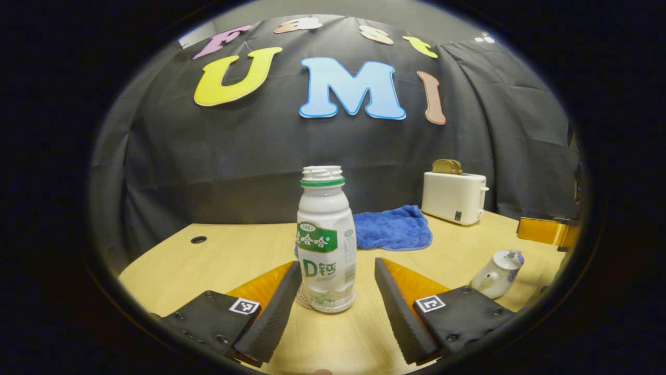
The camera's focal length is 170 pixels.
Input: Order pixel (258,190) and the spot at (302,300) by distance to the camera: which is closest?
Output: spot at (302,300)
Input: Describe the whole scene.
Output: A white plastic bottle with a green label stands on a light wooden table, between the two open jaws of a gripper. Behind it are a blue cloth and a white toaster with bread in it, and a small white pot-like object sits to the right. Colourful letters spelling "Fast UMI" hang on a black curtain at the back.
Input: How far from the camera would you say pixel (335,295) is (millimeters)? Just the number.
Output: 155
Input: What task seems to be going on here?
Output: Probably picking up a bottle
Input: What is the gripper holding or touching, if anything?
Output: Nothing, it seems; its jaws are open
Input: How much distance separates the camera from pixel (447,97) (millimeters)? Just the number.
Output: 557
Input: Let me check the distance from pixel (333,213) to the spot at (302,300). Answer in millimeters. Just the number.
Output: 168
